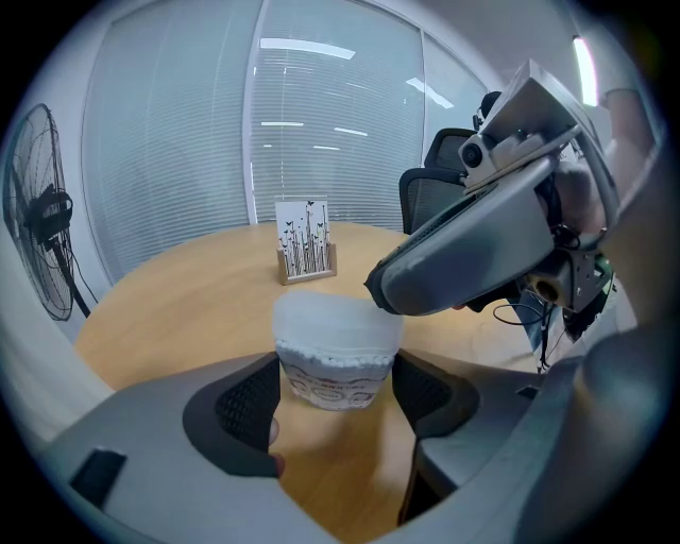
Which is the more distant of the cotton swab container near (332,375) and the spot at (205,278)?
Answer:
spot at (205,278)
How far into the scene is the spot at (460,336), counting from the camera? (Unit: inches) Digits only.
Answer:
6.7
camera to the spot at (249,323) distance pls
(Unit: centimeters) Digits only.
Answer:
18.0
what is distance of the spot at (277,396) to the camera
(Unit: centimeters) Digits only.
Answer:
7.4
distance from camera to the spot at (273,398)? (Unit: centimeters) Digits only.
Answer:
6.9
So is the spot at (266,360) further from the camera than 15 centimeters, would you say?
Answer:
No
